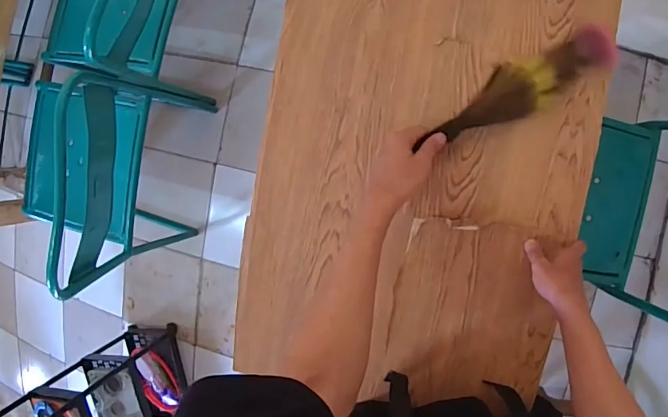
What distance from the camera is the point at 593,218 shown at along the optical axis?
877mm

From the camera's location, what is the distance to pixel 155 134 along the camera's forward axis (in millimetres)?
1494

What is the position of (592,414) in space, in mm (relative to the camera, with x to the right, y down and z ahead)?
(244, 210, 404)

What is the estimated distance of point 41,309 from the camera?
167.7 cm

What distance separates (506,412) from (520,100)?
0.405m

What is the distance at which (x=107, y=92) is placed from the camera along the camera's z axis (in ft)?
2.715

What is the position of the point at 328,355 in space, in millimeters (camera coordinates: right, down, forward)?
(-9, 135, 440)

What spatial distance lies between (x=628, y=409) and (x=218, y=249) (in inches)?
49.55

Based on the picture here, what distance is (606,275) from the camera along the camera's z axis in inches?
34.79

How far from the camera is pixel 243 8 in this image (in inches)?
54.26

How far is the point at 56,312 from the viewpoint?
65.38 inches

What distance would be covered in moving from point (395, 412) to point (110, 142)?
2.311ft

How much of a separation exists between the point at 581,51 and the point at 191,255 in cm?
125.7

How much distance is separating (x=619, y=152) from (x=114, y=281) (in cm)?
155.4

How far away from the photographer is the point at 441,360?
0.690m

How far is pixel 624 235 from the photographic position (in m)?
0.857

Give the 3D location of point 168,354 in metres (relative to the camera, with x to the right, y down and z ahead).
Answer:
(-0.563, 0.471, 1.510)
